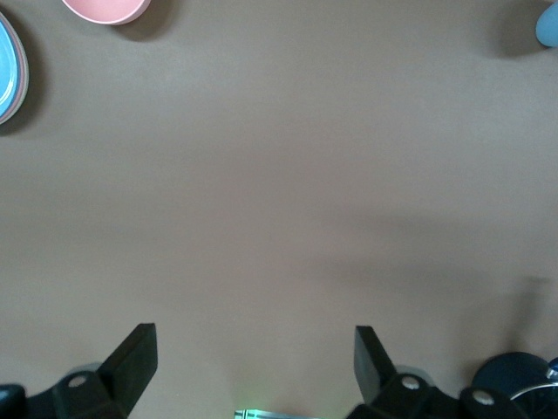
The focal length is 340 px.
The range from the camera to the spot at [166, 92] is 515mm.
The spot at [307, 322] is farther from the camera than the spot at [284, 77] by 101mm.
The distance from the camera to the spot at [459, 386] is 627mm.
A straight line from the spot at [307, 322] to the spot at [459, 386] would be 317mm long.
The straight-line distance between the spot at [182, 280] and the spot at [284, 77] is 379mm.
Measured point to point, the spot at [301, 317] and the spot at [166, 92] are 435mm apart.
